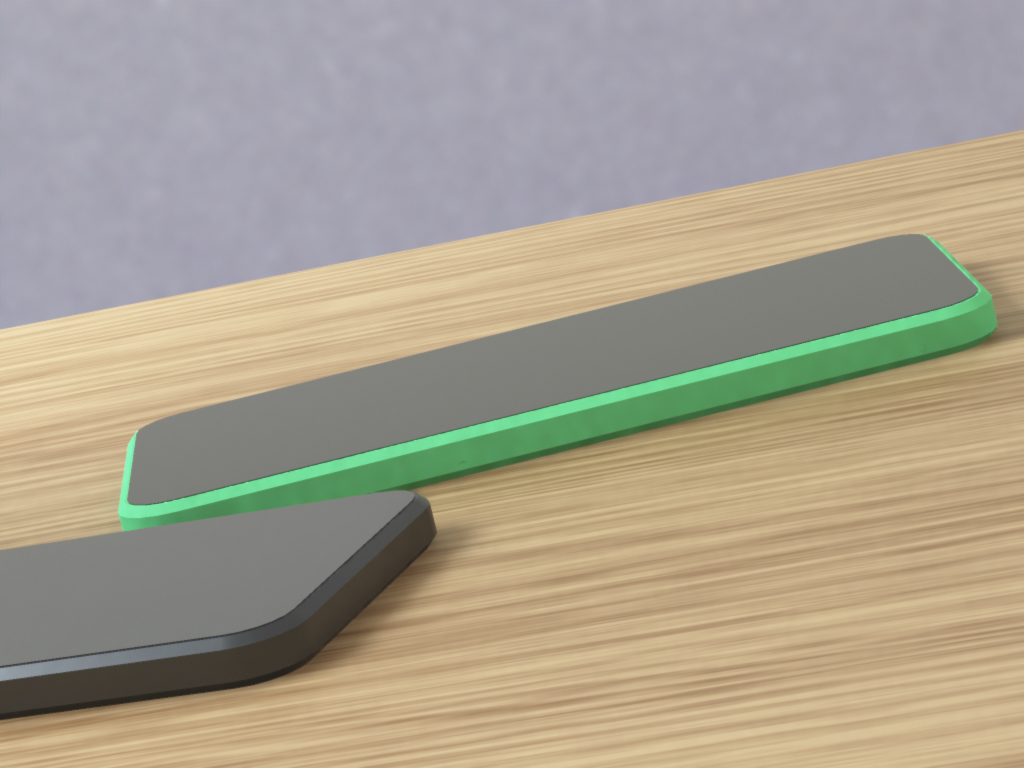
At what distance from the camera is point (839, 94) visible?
4586 millimetres

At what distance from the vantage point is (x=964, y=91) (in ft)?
15.244

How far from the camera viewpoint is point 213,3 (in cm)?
429.2

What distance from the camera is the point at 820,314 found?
2.271 ft

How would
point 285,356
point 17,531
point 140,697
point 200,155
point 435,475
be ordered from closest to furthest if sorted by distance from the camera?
point 140,697
point 435,475
point 17,531
point 285,356
point 200,155

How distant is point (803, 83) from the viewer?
14.984 feet

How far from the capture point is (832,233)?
2.630 ft

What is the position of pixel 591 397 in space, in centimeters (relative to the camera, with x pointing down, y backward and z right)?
(0.2, -67.4, 1.3)

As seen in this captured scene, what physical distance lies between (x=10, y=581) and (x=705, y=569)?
4.93 inches

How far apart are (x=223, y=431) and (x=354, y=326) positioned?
11.4 centimetres

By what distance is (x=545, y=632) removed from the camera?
0.571 meters

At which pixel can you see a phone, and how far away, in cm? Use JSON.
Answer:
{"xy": [560, 383], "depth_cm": 68.9}

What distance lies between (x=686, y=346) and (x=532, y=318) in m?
0.102

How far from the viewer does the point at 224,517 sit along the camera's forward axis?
2.137 feet

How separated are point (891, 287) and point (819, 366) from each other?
0.033 m

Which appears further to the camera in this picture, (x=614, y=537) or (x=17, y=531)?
(x=17, y=531)

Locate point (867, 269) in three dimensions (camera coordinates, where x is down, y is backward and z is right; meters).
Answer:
(-0.021, -0.719, 0.064)

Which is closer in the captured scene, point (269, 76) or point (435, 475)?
point (435, 475)
